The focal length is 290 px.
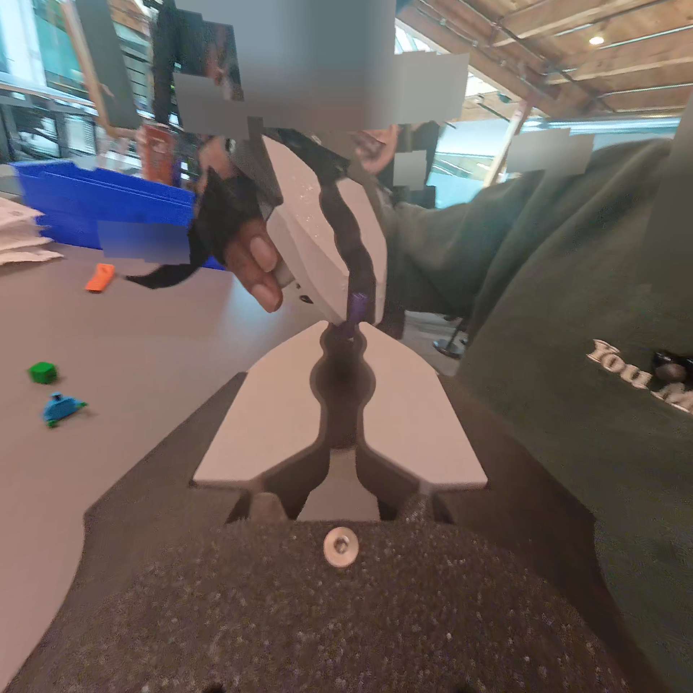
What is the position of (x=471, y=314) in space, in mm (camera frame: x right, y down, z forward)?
(154, -40, 359)

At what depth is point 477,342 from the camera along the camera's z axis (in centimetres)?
30.5

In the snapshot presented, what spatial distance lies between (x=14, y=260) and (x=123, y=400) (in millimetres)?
288

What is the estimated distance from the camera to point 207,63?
128.6 centimetres

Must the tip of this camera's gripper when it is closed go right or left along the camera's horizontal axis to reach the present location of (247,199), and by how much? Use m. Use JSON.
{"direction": "left", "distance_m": 0.044}

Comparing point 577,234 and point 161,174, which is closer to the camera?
point 577,234

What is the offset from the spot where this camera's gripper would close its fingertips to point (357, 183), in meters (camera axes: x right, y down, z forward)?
(0.008, -0.090, 0.033)

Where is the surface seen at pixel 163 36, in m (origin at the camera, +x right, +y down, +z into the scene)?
(-0.805, -1.364, 1.278)

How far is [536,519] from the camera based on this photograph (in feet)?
0.188

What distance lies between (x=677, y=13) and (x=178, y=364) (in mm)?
5567

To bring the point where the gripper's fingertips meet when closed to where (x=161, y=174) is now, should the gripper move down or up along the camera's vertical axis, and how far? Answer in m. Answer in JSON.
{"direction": "up", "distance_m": 0.468}

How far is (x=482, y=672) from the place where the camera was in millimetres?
37

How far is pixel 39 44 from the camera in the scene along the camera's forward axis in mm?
4033

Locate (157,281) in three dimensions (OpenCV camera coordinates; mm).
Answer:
(-146, -50, 224)

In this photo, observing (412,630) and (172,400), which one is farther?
(172,400)

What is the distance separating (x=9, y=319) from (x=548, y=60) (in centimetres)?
647.2

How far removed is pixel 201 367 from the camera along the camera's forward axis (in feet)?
1.014

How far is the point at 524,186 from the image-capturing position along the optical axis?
0.303m

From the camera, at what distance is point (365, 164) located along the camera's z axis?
0.724 meters

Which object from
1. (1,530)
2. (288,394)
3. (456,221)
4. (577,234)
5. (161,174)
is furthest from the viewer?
(161,174)

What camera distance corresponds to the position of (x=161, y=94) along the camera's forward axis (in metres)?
1.452

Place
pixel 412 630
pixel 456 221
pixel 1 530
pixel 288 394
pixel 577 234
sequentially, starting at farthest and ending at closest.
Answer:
pixel 456 221 → pixel 577 234 → pixel 1 530 → pixel 288 394 → pixel 412 630

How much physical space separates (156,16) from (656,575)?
213.1cm

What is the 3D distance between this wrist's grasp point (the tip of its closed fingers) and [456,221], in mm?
280

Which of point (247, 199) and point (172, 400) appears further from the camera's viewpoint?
point (172, 400)

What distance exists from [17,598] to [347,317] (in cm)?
20.8

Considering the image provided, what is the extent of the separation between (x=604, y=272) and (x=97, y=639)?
0.312 metres
